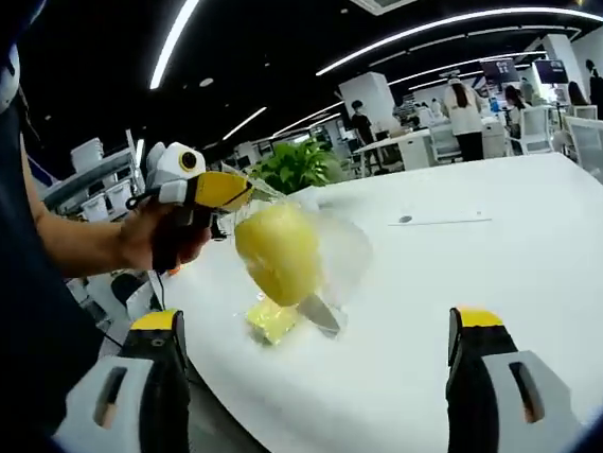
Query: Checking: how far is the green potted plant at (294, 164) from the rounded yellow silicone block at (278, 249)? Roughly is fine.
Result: 2 ft
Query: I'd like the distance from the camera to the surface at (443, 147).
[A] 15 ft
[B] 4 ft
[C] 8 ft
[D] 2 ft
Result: [C]
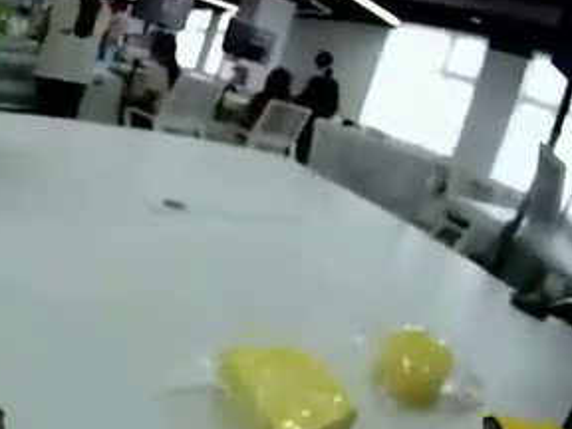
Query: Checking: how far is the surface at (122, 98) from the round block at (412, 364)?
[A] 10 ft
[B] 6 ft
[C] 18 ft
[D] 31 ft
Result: [A]
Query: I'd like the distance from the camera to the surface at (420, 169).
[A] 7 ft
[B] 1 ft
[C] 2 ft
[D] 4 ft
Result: [D]
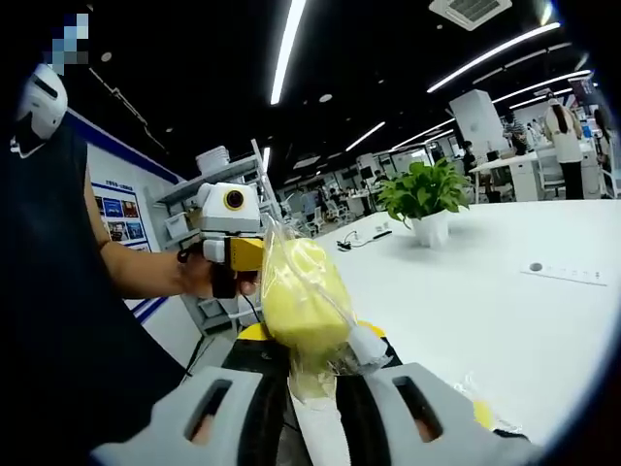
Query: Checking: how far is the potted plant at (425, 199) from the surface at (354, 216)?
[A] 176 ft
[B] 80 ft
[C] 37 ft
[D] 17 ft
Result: [D]
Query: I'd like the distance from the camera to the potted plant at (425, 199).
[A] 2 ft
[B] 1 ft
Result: [A]
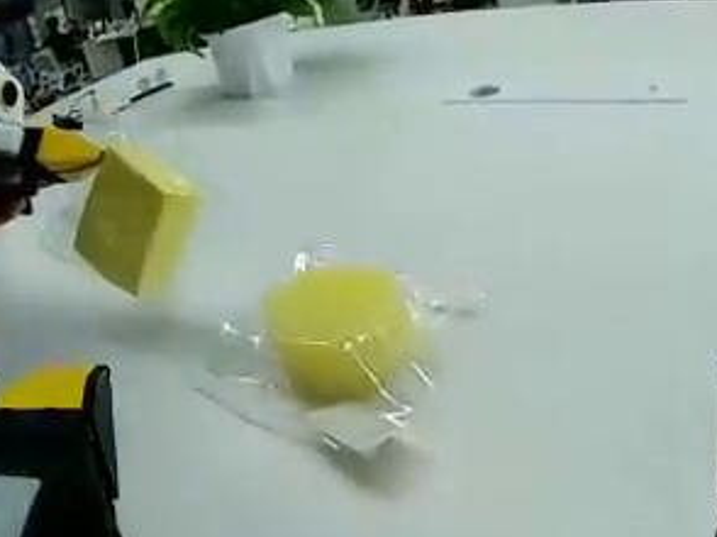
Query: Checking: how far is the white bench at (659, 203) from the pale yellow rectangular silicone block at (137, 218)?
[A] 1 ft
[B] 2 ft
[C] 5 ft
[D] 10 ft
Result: [A]
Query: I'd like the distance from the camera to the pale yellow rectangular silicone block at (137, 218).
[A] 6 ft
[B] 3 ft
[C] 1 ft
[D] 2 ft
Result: [C]
